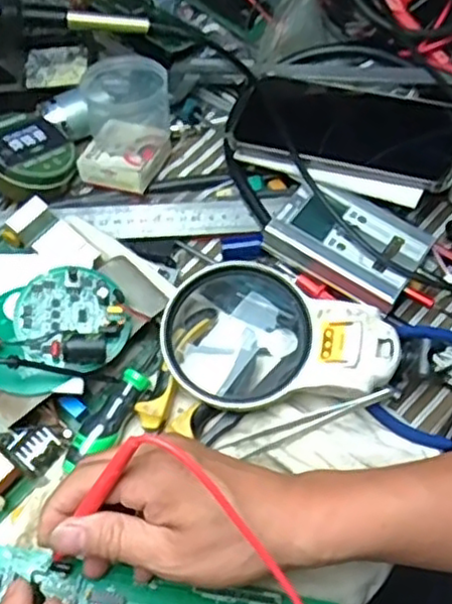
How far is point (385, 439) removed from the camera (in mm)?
441

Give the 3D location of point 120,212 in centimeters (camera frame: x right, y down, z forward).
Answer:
(-7.9, -6.5, 53.3)

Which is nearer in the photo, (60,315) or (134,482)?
(134,482)

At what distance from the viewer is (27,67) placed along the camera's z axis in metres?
0.619

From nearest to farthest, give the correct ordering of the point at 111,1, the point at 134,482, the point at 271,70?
1. the point at 134,482
2. the point at 271,70
3. the point at 111,1

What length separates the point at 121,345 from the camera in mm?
451

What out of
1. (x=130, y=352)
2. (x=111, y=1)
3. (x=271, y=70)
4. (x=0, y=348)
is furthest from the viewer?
(x=111, y=1)

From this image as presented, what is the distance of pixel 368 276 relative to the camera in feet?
1.557

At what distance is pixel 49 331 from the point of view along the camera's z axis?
444mm

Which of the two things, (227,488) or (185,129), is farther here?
(185,129)

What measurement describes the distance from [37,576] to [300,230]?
0.916 feet

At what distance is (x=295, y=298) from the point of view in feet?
1.472

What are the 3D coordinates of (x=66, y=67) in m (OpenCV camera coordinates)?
(-0.136, -0.197, 0.622)

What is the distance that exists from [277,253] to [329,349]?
3.83 inches

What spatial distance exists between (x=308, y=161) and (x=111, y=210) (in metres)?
0.150

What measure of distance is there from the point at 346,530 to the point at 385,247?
22.3 cm

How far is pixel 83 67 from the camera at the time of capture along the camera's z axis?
62.0 cm

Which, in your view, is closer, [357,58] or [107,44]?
[357,58]

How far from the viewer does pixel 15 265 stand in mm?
478

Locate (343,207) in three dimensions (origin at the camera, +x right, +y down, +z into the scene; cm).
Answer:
(8.4, -6.6, 50.6)

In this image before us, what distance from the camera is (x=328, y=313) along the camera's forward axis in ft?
1.440

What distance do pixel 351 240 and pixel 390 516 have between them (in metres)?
0.210

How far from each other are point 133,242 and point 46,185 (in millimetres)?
78
